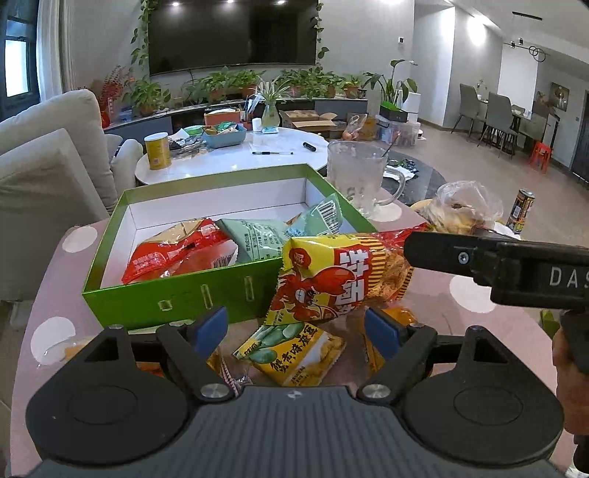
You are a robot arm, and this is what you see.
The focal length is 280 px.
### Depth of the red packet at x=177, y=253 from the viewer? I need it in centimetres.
22.6 centimeters

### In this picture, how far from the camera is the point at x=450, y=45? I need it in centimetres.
274.2 centimeters

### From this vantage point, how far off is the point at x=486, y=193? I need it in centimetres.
54.3 centimeters

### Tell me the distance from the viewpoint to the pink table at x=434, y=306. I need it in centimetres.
27.0 centimeters

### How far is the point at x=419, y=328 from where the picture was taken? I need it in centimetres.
9.6 centimeters

